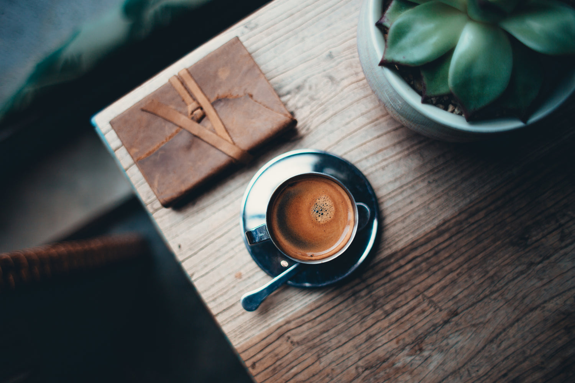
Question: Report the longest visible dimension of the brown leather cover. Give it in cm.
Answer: 12.8 cm

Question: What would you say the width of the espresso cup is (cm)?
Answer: 7.4 cm

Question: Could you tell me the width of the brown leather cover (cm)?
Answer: 8.6 cm

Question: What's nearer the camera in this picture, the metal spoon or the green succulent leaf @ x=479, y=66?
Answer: The green succulent leaf

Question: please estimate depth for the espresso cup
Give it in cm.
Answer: 29.8 cm

